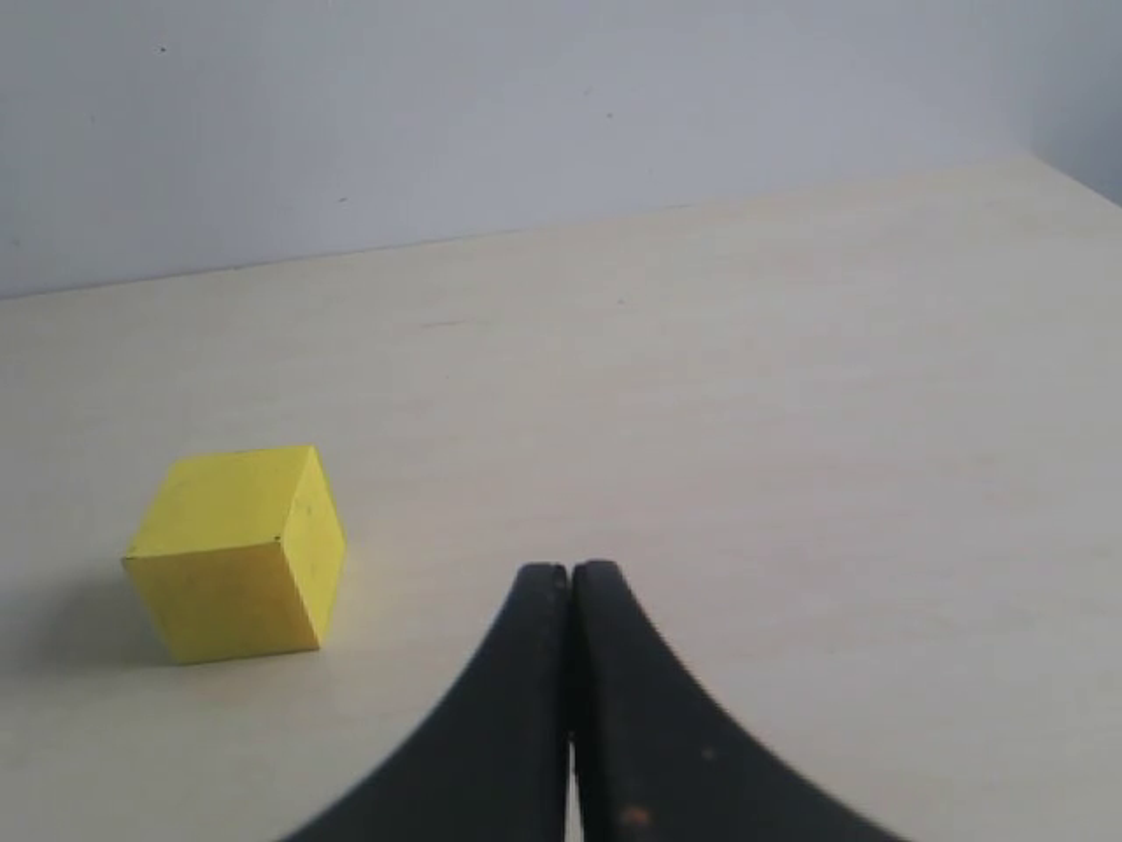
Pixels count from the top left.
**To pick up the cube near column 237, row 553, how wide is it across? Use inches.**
3.4 inches

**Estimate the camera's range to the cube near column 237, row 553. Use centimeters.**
30.7 centimeters

